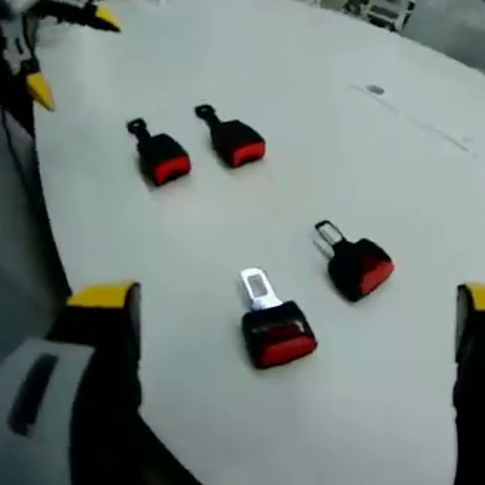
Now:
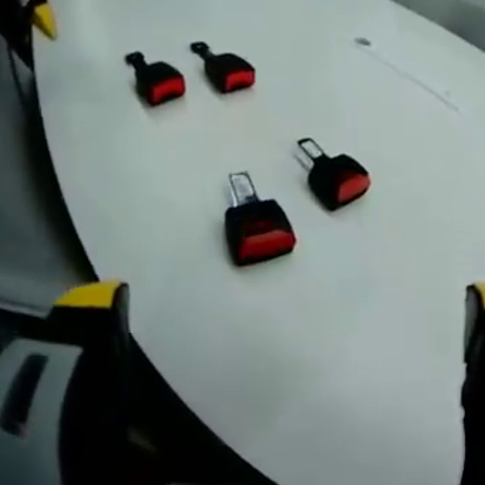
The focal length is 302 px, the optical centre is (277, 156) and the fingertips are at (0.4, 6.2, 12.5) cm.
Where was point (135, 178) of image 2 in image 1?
[142, 273]
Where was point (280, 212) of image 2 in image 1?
[300, 314]
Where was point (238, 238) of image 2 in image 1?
[258, 346]
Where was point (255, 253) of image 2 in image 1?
[276, 360]
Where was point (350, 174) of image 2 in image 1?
[373, 262]
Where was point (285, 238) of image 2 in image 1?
[306, 344]
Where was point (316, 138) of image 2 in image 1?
[334, 220]
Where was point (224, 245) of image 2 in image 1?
[243, 350]
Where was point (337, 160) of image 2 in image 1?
[359, 244]
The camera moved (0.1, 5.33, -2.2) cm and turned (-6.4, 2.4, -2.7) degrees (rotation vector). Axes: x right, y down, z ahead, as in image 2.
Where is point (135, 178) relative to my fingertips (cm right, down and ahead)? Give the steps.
Same point in image 1: (142, 273)
Lens distortion: too large to triangulate
Depth ≈ 27.1 cm
Right of the camera ≈ -13.8 cm
Down from the camera ≈ 2.1 cm
Offset = (right, down, depth) - fingertips = (-13.8, 2.1, 27.1) - (0.4, 6.2, 12.5) = (-14.2, -4.1, 14.6) cm
Between the fingers? no
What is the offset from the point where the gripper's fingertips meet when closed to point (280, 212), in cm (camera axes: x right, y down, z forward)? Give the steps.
Same point in image 1: (300, 314)
Lens distortion: too large to triangulate
Depth ≈ 24.2 cm
Right of the camera = (x - centre x) × depth / focal length = (280 - 277) × 24.2 / 302 = 0.2 cm
Down from the camera = (y - centre y) × depth / focal length = (212 - 156) × 24.2 / 302 = 4.5 cm
Offset = (right, down, depth) - fingertips = (0.2, 4.5, 24.2) - (0.4, 6.2, 12.5) = (-0.2, -1.7, 11.7) cm
Between the fingers? no
